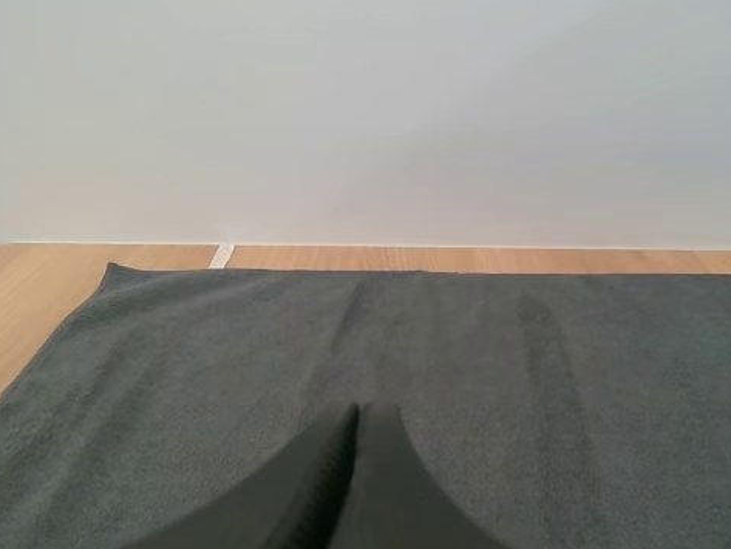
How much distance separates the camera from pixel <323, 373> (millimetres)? 350 millimetres
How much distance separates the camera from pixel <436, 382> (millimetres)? 333 millimetres
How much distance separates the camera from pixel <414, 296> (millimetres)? 422 millimetres
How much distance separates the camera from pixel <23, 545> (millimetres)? 264 millimetres
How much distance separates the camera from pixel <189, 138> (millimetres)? 459 millimetres
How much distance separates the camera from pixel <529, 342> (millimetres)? 374 millimetres
